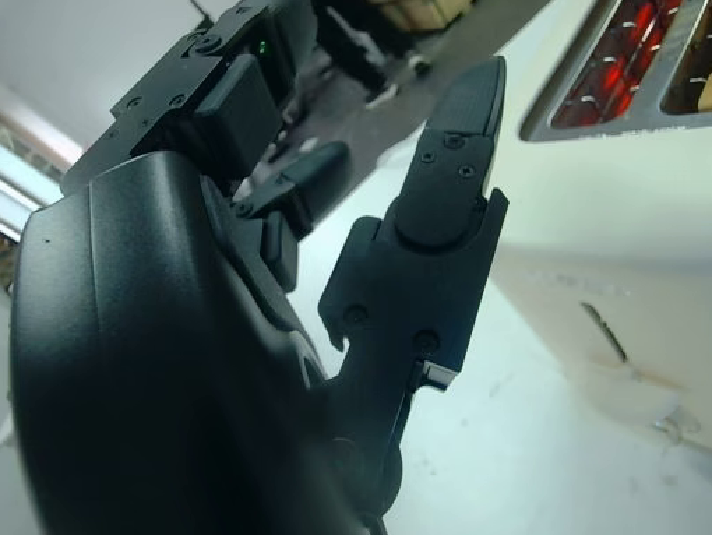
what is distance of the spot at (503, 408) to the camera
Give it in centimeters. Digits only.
28.2

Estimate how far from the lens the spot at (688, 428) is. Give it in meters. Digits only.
0.187

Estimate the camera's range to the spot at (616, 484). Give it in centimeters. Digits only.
22.2

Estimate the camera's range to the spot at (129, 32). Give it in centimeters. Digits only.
316.8

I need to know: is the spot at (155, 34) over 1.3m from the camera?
Yes

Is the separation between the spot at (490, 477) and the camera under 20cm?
No

